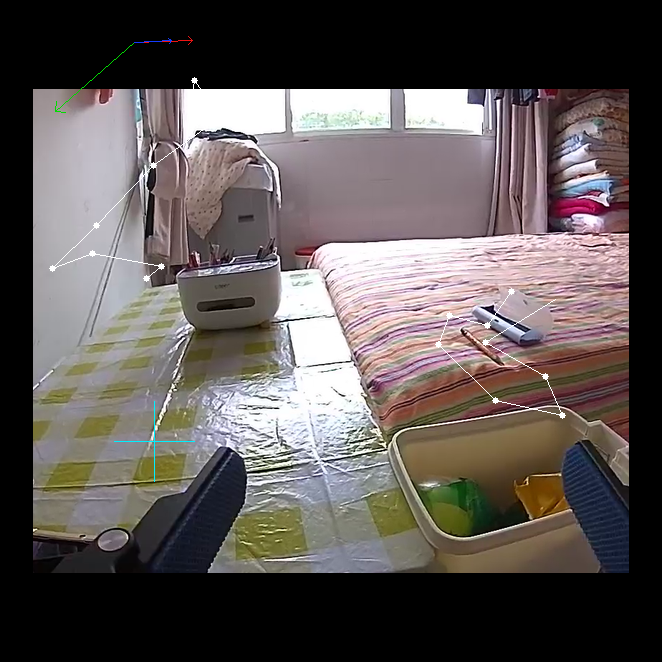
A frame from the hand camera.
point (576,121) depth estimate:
7.9 feet.
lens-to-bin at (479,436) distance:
1.5 feet.
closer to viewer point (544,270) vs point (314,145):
Point (544,270).
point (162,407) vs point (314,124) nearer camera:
Point (162,407).
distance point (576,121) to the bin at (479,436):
9.5 feet.
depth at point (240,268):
2.7 feet.
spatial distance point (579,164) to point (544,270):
6.0 feet.
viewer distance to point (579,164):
7.8 feet.
